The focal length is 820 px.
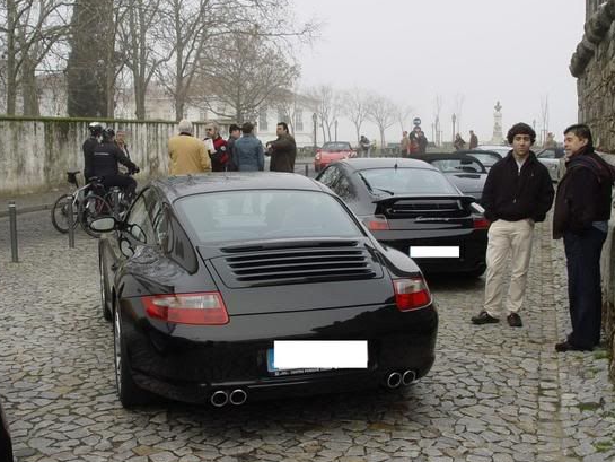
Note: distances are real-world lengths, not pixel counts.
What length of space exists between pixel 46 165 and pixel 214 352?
64.0 feet

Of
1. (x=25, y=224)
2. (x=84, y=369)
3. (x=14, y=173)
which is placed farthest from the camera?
(x=14, y=173)

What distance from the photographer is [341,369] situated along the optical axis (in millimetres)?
4273

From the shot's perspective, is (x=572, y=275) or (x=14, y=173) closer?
(x=572, y=275)

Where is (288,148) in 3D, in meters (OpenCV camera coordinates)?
(-0.37, -1.57, 15.57)

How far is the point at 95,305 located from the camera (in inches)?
308

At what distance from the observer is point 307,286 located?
4.34 meters

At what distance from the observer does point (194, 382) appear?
4.16m

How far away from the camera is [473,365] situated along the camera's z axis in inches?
226

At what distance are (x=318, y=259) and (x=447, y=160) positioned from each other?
10.5 m

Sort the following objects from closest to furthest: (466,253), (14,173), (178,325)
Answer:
(178,325) → (466,253) → (14,173)

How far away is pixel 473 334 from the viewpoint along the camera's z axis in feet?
21.8

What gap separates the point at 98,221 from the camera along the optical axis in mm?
5974

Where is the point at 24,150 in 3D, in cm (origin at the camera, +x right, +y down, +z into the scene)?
(-737, -208, 2130)

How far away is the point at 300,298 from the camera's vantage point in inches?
168

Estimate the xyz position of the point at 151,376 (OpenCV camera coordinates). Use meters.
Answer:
(-0.83, 0.78, 4.39)

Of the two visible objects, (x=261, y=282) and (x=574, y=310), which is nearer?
(x=261, y=282)

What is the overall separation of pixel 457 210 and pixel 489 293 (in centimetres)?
158

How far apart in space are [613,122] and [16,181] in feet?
51.5

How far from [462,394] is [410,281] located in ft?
3.21

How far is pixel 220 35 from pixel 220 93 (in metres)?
23.8

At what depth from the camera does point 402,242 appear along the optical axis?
8168 millimetres
